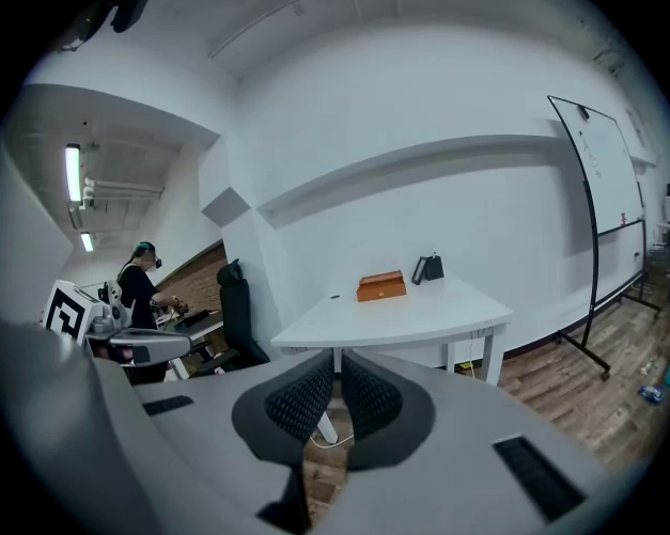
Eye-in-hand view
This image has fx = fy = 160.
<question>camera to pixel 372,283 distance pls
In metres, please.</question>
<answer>0.974 metres</answer>
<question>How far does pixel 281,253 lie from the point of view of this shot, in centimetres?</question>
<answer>131.8 centimetres</answer>
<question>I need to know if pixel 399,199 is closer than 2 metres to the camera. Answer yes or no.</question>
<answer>Yes</answer>
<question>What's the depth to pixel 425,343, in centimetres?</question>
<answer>45.2 centimetres</answer>
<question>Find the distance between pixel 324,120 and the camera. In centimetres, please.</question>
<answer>88.4 centimetres</answer>
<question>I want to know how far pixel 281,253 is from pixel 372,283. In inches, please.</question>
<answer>31.1 inches</answer>
